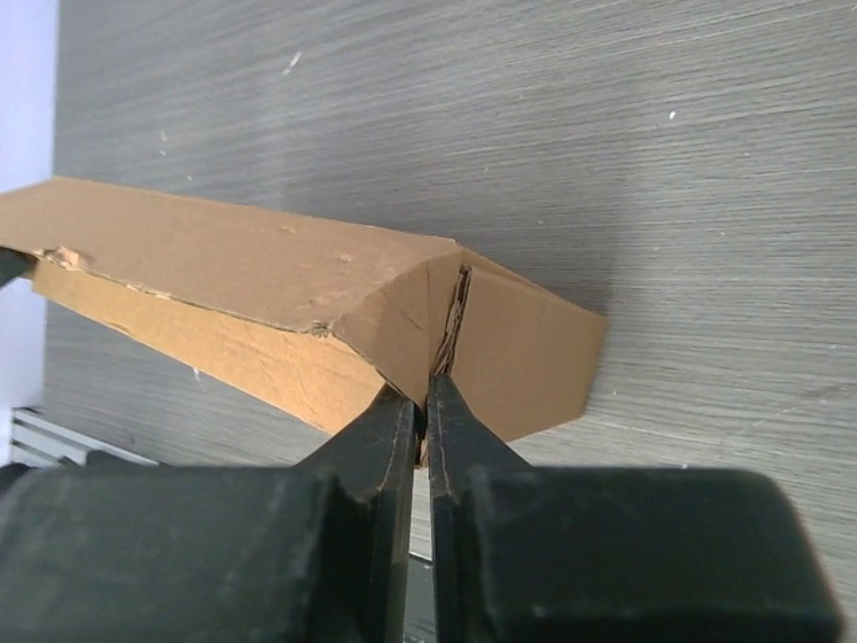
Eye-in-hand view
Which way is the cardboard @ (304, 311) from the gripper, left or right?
left
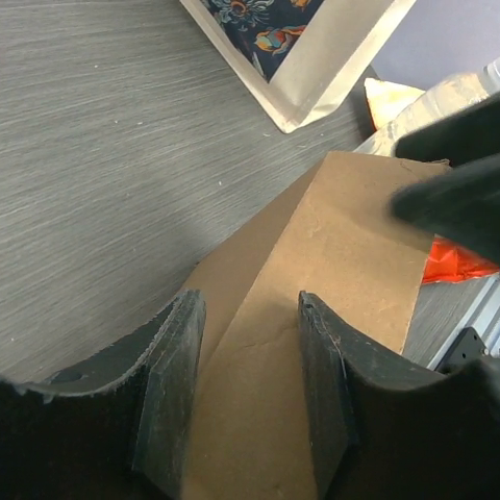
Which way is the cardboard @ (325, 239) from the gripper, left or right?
right
